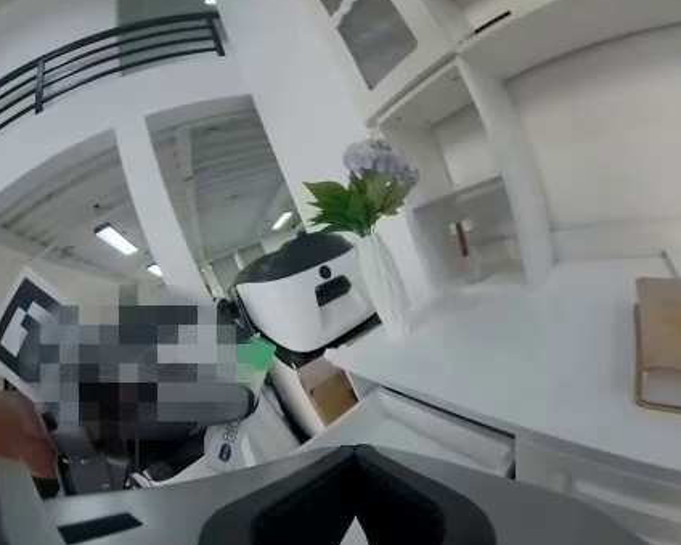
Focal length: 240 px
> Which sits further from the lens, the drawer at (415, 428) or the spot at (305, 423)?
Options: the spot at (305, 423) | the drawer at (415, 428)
the spot at (305, 423)
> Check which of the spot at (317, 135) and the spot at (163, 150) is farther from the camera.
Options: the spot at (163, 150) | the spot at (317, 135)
the spot at (163, 150)
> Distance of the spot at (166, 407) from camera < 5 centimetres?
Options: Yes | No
No
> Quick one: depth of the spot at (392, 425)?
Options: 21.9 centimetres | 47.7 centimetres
47.7 centimetres
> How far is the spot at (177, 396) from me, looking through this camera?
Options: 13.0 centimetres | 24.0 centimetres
13.0 centimetres
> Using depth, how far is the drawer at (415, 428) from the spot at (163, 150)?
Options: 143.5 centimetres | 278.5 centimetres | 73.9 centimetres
278.5 centimetres
